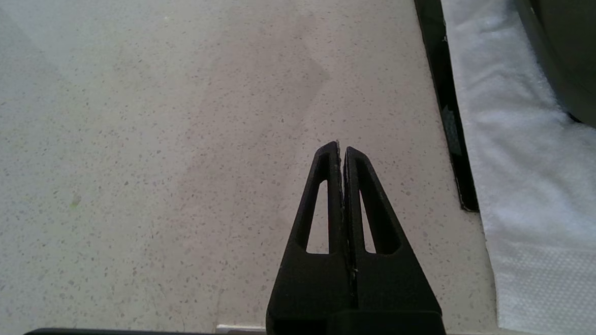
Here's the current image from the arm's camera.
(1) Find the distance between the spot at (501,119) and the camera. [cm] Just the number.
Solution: 31.3
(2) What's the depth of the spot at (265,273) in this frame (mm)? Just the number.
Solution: 262
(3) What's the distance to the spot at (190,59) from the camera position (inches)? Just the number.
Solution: 15.3
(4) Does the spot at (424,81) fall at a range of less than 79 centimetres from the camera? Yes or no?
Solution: yes
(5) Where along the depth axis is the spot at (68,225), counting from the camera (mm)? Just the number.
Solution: 294
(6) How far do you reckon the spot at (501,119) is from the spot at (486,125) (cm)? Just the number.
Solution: 1.9
